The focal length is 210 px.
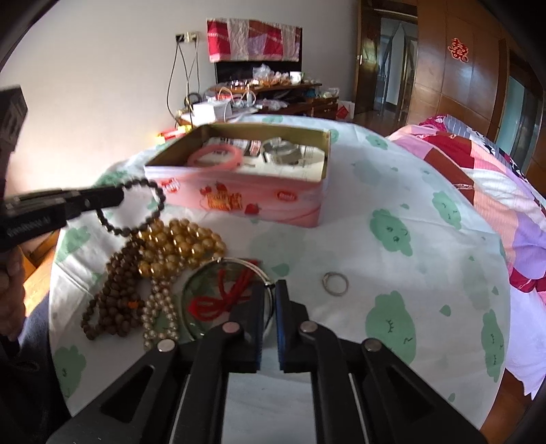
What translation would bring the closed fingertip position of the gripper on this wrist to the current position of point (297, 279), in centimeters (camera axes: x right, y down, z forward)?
(2.1, -0.2, 2.1)

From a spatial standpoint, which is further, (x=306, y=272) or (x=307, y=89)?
(x=307, y=89)

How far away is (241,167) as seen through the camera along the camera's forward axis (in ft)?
0.87

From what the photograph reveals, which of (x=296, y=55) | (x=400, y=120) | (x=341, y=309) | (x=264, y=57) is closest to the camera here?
(x=341, y=309)

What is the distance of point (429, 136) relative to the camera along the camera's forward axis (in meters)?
0.57

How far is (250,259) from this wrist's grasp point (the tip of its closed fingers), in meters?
0.04

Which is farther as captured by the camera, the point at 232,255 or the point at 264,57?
the point at 264,57

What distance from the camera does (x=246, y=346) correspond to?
0.221 ft

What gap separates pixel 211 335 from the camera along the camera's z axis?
0.221ft

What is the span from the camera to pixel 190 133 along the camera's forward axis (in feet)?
0.87

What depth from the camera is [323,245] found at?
17.3 cm

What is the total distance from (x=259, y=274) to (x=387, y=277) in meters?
0.10

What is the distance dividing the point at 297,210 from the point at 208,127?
21.8cm

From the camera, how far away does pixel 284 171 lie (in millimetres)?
253

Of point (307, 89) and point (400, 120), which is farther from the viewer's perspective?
point (400, 120)

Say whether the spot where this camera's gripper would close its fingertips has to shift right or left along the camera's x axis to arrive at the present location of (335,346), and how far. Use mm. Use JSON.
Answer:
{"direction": "right", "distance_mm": 23}

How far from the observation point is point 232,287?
13.0cm

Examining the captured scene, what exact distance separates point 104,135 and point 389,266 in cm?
156.7

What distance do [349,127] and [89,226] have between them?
1.524 feet

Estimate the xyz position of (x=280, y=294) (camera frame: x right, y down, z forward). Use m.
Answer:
(0.007, 0.030, 0.098)

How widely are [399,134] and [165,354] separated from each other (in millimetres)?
756

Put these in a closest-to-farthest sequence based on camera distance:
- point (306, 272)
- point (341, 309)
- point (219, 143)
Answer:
1. point (341, 309)
2. point (306, 272)
3. point (219, 143)

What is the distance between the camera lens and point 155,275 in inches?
5.34

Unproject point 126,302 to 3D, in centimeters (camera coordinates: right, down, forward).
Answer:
(-10.1, 5.0, 12.0)

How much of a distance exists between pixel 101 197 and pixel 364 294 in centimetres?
21.7

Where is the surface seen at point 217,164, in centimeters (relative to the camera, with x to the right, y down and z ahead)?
(-6.8, -9.5, 27.3)

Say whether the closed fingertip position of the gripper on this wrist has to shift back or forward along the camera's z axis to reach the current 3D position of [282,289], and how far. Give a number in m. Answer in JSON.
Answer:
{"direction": "back", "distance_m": 0.027}
